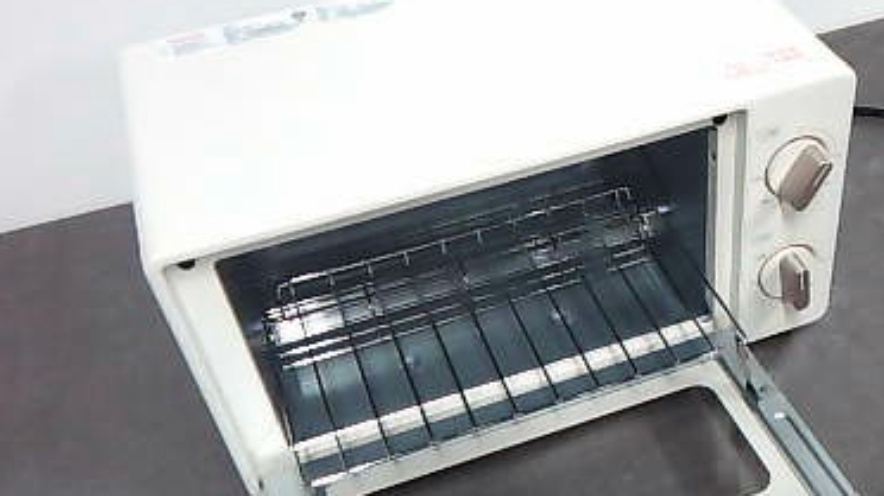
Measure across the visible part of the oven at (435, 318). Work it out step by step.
Physical span ≈ 35.6 cm
Endpoints: (204, 401), (844, 173)
Span in the image = sqrt((844 - 204)^2 + (401 - 173)^2) = 679 px
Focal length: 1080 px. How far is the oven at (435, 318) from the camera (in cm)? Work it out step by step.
Depth = focal length * physical span / span in the image = 1080 * 35.6 / 679 = 56.6 cm
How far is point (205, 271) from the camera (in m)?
0.493
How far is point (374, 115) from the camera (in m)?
0.546
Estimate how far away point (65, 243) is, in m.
0.819
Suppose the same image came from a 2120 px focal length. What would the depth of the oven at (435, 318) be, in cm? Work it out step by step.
Depth = focal length * physical span / span in the image = 2120 * 35.6 / 679 = 111.2 cm
